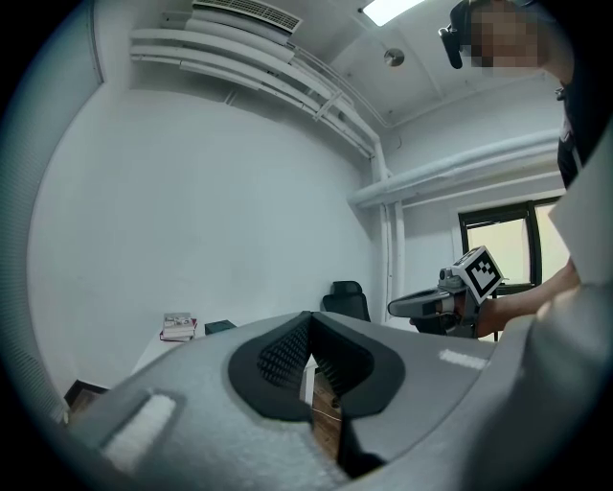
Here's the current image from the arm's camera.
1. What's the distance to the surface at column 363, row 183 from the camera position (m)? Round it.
~2.1 m
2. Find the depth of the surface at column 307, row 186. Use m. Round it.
~1.4 m
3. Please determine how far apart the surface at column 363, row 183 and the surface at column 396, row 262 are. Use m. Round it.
~1.3 m
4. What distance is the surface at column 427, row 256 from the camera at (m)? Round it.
~1.4 m
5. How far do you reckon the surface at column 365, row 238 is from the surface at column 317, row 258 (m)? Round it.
~0.9 m
